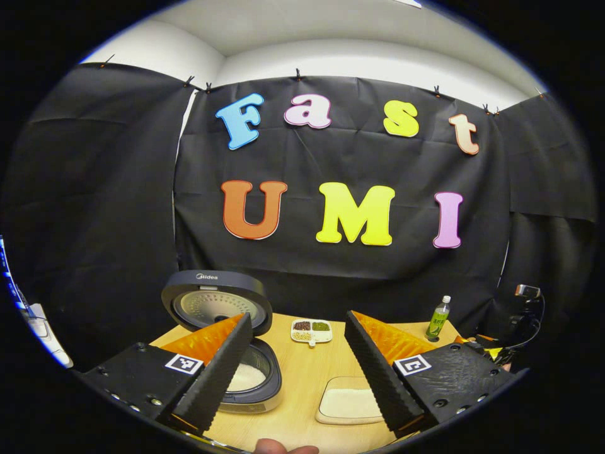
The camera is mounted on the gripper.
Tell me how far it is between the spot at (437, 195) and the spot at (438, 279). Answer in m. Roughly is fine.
approx. 0.44 m

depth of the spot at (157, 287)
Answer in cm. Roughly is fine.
approx. 75 cm

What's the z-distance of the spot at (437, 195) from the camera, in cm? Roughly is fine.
approx. 76 cm

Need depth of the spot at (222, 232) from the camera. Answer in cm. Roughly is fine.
approx. 89 cm

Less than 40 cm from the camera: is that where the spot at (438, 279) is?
no

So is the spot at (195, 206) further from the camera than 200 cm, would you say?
no

